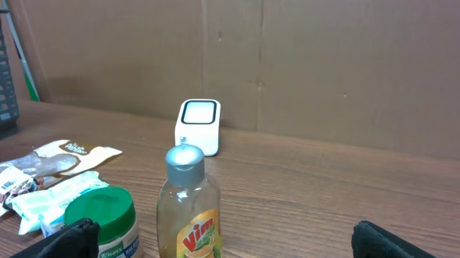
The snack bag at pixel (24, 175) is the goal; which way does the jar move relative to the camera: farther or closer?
farther
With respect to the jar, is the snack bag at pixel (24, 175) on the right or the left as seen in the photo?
left
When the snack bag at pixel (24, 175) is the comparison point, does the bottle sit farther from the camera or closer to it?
closer
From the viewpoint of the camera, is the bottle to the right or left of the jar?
right
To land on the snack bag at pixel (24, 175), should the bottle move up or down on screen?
up
